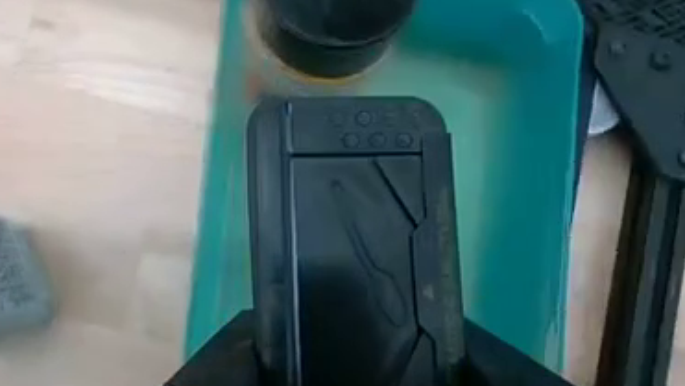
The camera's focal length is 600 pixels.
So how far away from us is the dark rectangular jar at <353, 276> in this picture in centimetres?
8.6 cm.
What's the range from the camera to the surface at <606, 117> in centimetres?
27.3 cm.
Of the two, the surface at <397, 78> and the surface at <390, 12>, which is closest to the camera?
The surface at <390, 12>.
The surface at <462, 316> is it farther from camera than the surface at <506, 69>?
No.
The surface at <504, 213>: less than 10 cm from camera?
No.
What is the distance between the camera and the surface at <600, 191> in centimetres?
28.4 cm.
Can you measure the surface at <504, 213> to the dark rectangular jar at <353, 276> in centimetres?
18.8 cm.
